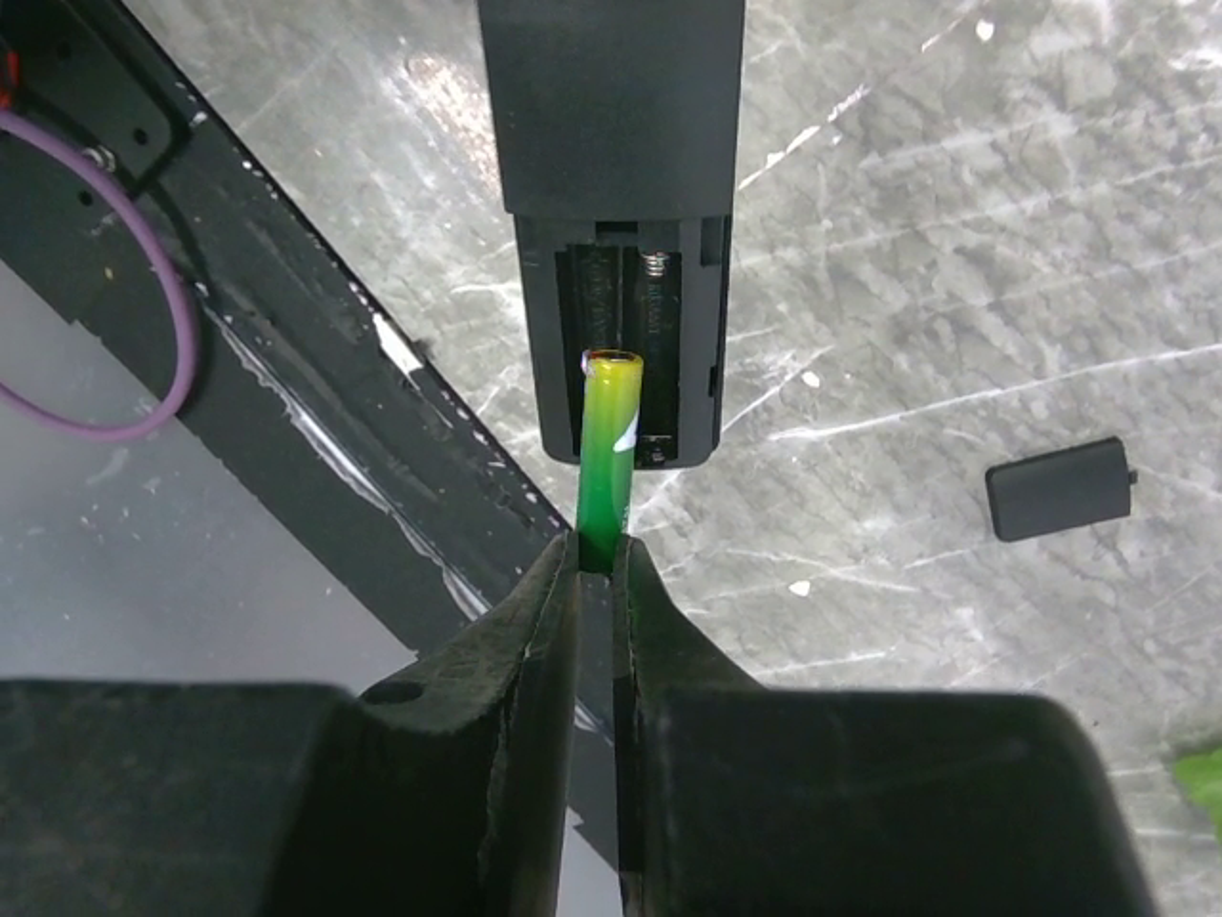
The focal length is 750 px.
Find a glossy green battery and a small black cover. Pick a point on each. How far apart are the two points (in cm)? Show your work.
Glossy green battery: pixel (613, 371), depth: about 13.1 cm
Small black cover: pixel (1066, 488), depth: about 32.9 cm
Gap in the image plane: about 19.9 cm
Depth gap = 32.9 - 13.1 = 19.8 cm
Total distance = sqrt(gap in the image plane^2 + depth gap^2) = sqrt(19.9^2 + 19.8^2) = 28.1 cm
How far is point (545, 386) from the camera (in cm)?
14.9
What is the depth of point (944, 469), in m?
0.337
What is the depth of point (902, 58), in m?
0.275
